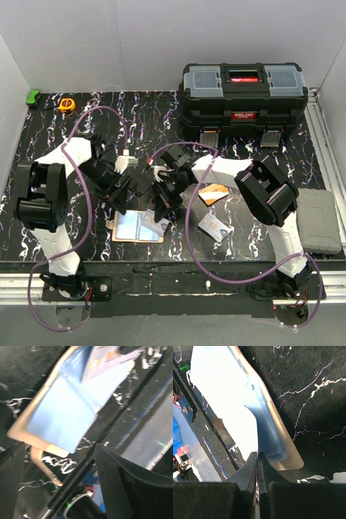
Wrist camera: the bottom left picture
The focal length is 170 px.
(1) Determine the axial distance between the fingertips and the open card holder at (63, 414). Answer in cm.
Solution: Roughly 4.4 cm ahead of the tips.
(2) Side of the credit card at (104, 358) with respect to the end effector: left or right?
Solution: Right, judging by the image.
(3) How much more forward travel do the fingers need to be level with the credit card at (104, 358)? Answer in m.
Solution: The credit card at (104, 358) is 0.077 m ahead.
